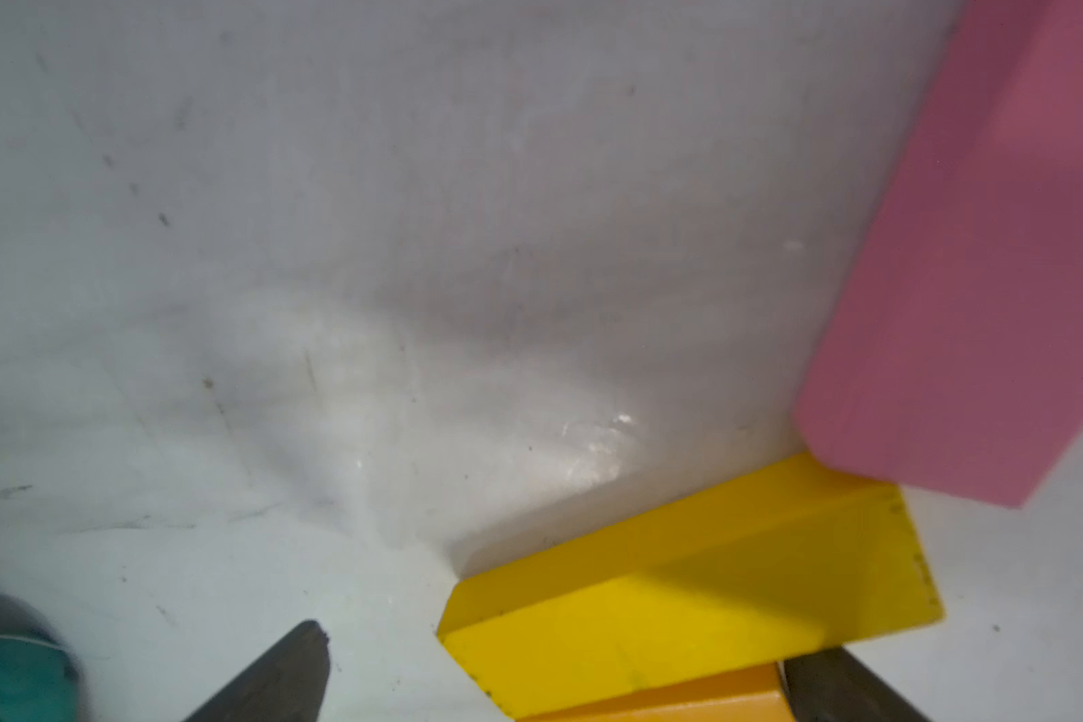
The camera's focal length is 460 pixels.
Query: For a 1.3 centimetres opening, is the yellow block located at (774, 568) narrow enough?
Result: no
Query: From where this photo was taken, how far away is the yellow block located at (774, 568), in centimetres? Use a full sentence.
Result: The estimated depth of the yellow block located at (774, 568) from the camera is 7.5 centimetres.
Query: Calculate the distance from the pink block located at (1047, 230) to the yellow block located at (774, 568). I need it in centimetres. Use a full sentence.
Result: distance from the pink block located at (1047, 230) to the yellow block located at (774, 568) is roughly 5.4 centimetres
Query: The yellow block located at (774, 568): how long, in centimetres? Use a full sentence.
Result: End to end, the yellow block located at (774, 568) spans about 8.7 centimetres.
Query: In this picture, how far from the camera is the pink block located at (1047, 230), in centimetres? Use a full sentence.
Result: The estimated depth of the pink block located at (1047, 230) from the camera is 5.0 centimetres.
